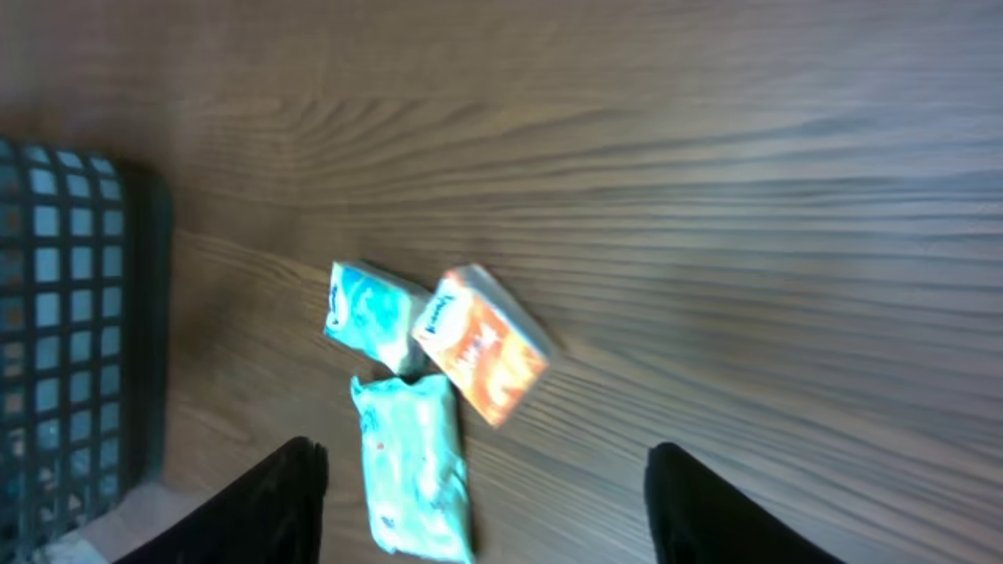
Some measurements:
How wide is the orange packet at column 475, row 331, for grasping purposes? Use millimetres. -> ~74 millimetres.
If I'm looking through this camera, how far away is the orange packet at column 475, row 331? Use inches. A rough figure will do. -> ~11 inches.
